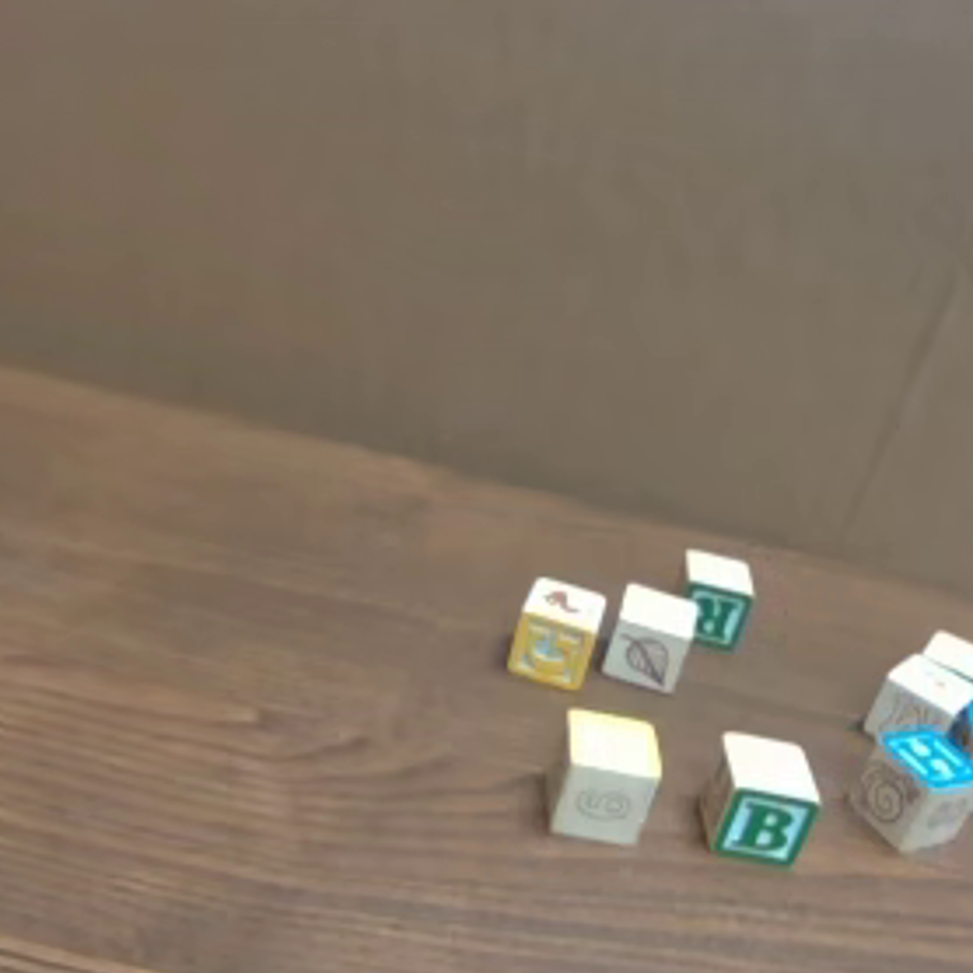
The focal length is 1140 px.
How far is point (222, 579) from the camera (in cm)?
48.2
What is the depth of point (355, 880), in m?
0.347
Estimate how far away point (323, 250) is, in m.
0.611
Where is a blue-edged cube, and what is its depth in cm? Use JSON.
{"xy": [915, 792], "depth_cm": 40.7}
